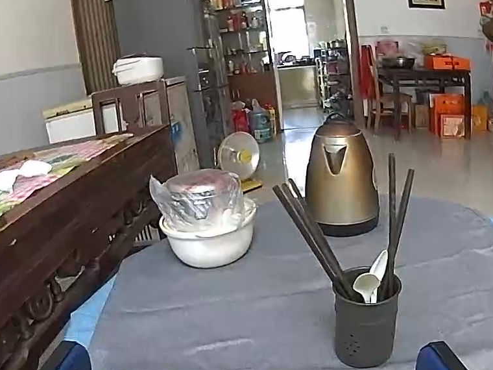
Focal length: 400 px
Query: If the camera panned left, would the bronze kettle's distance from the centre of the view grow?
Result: yes
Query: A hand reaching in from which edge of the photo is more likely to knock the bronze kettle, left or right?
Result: right
